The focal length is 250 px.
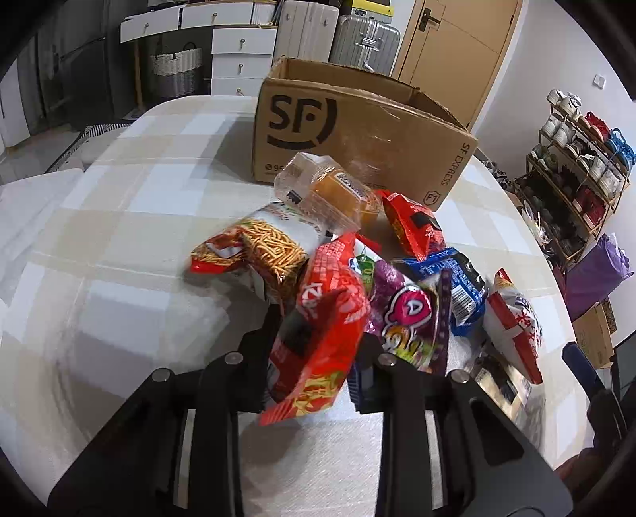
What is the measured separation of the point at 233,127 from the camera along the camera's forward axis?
30.5cm

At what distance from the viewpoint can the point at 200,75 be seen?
3.872 ft

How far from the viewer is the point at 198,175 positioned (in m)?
0.228

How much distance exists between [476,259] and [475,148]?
0.393ft

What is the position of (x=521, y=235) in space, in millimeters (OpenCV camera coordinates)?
(346, -24, 291)

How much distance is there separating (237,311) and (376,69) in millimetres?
1516

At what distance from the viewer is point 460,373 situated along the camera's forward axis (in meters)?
0.067

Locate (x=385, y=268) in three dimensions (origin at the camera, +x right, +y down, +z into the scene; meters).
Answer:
(0.040, 0.010, 0.126)

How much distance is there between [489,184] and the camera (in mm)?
372

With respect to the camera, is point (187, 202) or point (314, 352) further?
point (187, 202)

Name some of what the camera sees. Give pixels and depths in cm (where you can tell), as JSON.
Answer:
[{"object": "small red packet", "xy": [415, 227], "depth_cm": 17.9}, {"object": "blue packet", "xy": [457, 278], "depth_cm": 16.7}, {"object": "red cookie packet", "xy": [322, 330], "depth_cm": 7.5}, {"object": "clear-wrapped cake", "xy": [326, 195]}, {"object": "shoe rack", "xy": [576, 171]}, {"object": "purple candy bag", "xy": [406, 318], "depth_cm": 12.2}]

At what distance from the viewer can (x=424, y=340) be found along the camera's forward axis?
0.120 meters

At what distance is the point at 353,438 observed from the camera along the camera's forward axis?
0.112 meters

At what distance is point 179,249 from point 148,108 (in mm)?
1857

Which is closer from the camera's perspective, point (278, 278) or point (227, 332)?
point (278, 278)

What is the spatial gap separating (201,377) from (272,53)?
1505 millimetres

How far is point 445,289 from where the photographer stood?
5.06 inches

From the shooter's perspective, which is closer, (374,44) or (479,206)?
(479,206)
